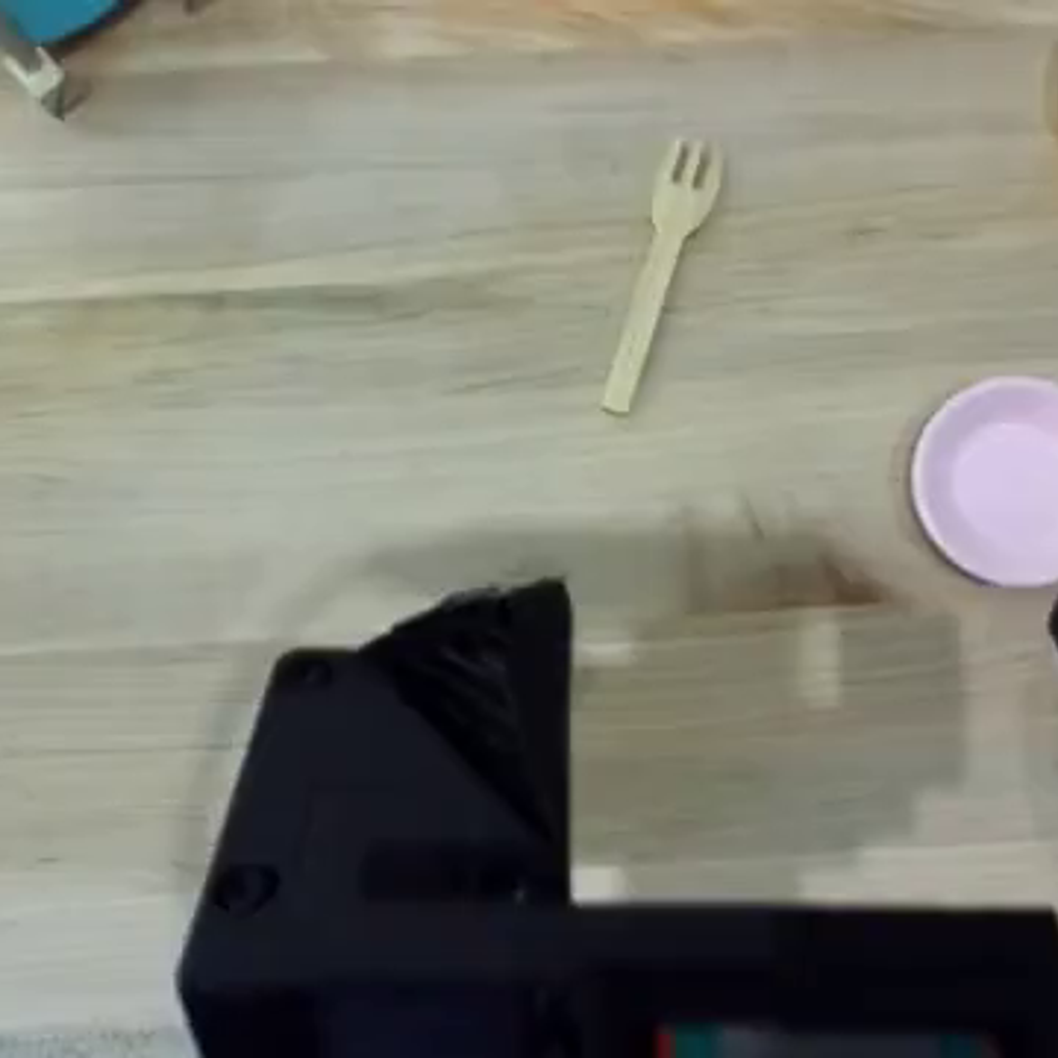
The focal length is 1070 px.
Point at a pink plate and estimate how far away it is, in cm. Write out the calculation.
Pixel: (1021, 477)
Opposite edges: (1016, 377), (1016, 586)
Size in the image = 586 - 377 = 209 px
Real size: about 7.9 cm
Depth = focal length * real size / size in the image = 1070 * 7.9 / 209 = 40.4 cm
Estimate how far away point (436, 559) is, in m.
0.41
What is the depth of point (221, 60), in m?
0.43
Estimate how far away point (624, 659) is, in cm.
40.5
